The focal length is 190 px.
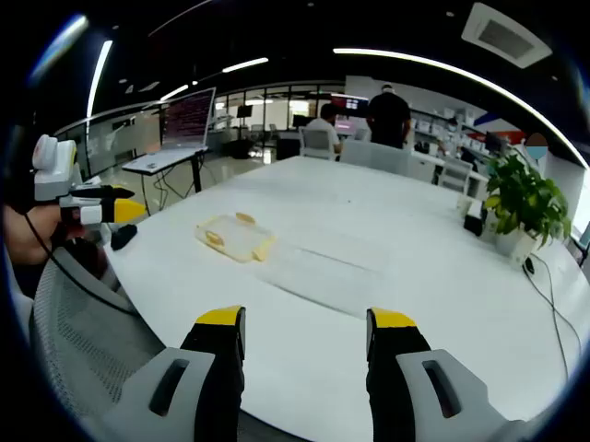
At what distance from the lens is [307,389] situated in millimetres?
159

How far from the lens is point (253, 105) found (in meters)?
4.911

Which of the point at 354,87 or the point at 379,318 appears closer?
the point at 379,318

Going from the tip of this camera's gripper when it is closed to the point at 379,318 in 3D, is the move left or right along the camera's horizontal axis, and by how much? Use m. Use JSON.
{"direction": "right", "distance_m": 0.028}

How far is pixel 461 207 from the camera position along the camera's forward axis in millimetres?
564

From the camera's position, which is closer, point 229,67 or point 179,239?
point 179,239

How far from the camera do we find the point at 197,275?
301 mm

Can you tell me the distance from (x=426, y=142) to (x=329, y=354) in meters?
5.771

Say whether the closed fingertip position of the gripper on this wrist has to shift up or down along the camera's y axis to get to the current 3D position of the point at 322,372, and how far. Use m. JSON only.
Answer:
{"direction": "down", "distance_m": 0.118}

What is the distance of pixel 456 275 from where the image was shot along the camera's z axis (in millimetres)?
314

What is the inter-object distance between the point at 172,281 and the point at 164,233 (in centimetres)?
18.6

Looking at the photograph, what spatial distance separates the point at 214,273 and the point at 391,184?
818 mm

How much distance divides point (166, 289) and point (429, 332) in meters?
0.427

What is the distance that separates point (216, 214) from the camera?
0.501 metres

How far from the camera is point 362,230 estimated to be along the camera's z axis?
0.461m

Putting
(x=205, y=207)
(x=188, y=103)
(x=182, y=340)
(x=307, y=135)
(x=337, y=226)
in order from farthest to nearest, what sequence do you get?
1. (x=307, y=135)
2. (x=188, y=103)
3. (x=205, y=207)
4. (x=337, y=226)
5. (x=182, y=340)

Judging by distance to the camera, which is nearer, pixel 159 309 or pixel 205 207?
pixel 159 309

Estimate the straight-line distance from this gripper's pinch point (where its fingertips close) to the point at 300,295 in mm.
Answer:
167

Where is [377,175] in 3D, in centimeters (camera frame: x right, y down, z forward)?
(39.6, -25.9, 95.6)

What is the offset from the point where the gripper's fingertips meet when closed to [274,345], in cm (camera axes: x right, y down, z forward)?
(-4.6, 9.7, 8.2)

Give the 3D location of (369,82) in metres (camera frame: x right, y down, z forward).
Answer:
(1.972, -4.202, 4.405)

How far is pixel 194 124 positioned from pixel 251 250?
24.02 inches

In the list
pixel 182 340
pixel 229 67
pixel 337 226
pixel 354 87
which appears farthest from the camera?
pixel 354 87

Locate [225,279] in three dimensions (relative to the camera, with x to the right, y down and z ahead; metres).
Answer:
(-0.129, 0.093, 0.301)

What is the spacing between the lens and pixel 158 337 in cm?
18.2

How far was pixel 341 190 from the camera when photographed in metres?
0.707

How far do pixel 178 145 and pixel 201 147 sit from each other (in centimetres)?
18.4
